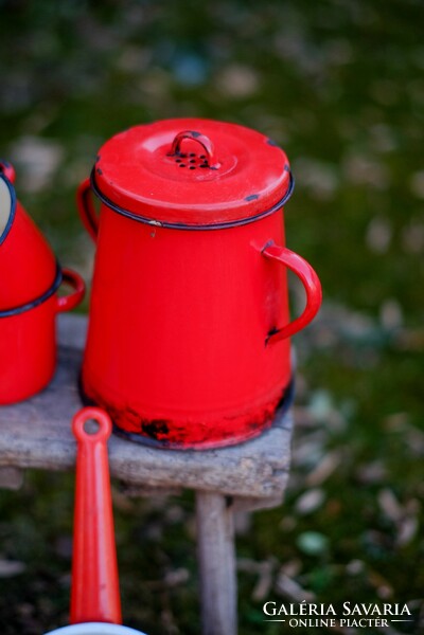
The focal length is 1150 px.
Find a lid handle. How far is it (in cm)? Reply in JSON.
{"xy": [198, 140], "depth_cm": 86.0}
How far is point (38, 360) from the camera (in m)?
0.969
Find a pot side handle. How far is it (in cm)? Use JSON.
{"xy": [307, 286], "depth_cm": 86.4}
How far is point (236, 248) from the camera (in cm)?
86.2
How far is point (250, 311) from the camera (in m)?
0.889
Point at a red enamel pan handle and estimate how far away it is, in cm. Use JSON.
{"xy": [94, 526], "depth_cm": 88.5}
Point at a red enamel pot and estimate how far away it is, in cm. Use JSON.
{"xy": [192, 282], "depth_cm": 86.8}
